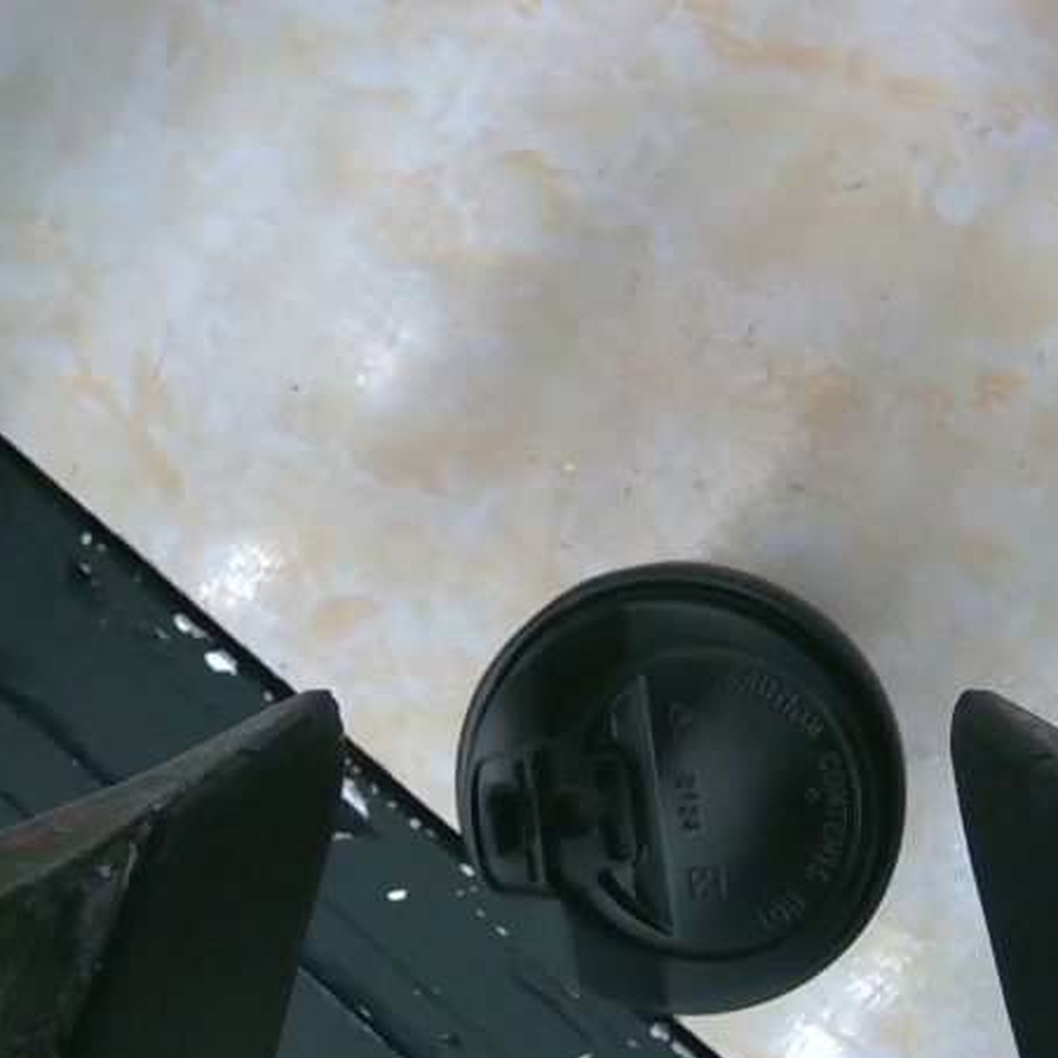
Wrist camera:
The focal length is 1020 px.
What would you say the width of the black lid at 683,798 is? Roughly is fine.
I'd put it at 8 cm.
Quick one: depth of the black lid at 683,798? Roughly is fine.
Roughly 19 cm.
